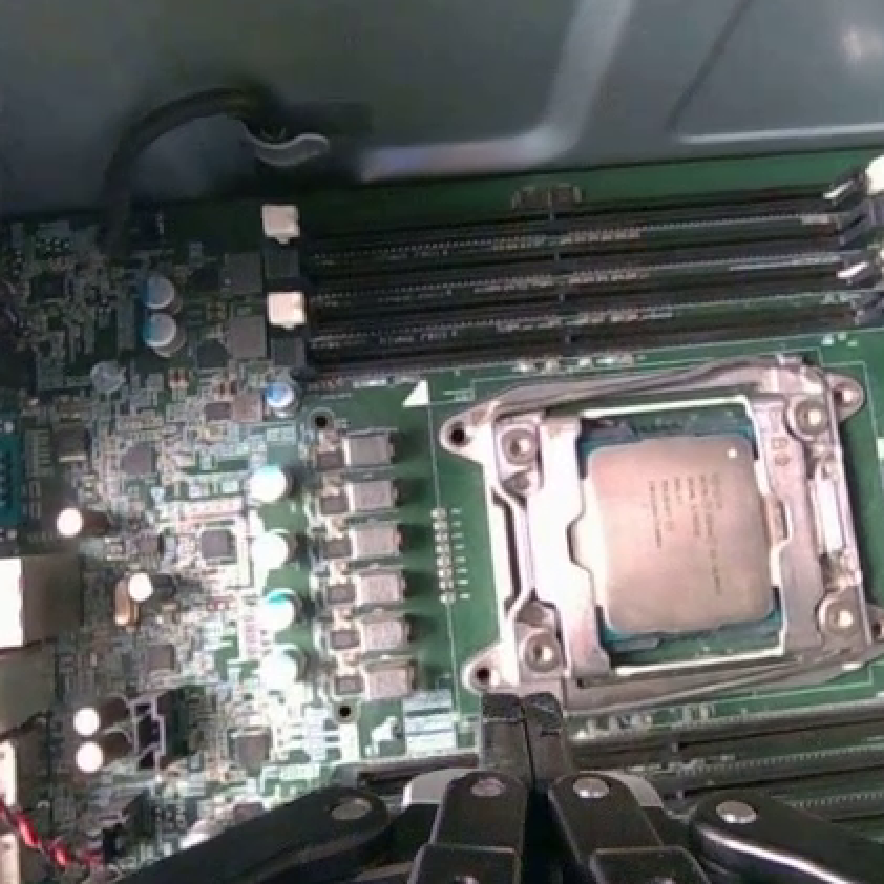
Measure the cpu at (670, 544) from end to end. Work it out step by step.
Real size ~ 4.4 cm
Edges: (655, 437), (683, 632)
Size in pixels = sqrt((683 - 655)**2 + (632 - 437)**2) = 197 px
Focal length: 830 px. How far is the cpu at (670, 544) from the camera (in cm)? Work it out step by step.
Depth = focal length * real size / size in pixels = 830 * 4.4 / 197 = 18.5 cm
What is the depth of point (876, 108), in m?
0.20
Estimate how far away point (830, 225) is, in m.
0.20
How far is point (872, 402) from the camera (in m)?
0.20
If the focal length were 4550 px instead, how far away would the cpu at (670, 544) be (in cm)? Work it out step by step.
Depth = focal length * real size / size in pixels = 4550 * 4.4 / 197 = 101.6 cm
